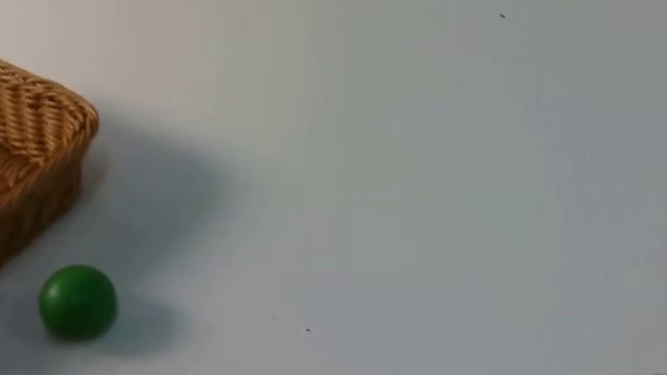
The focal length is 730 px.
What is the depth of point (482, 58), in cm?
62.9
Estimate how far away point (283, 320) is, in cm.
46.4
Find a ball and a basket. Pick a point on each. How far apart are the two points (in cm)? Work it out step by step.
Ball: pixel (78, 299), depth ≈ 43.9 cm
Basket: pixel (41, 125), depth ≈ 53.2 cm
Offset across the image ≈ 13.3 cm
Depth offset = 53.2 - 43.9 = 9.3 cm
Total distance = √(offset across the image² + depth offset²) = √(13.3² + 9.3²) = 16.2 cm
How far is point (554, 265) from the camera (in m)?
0.49
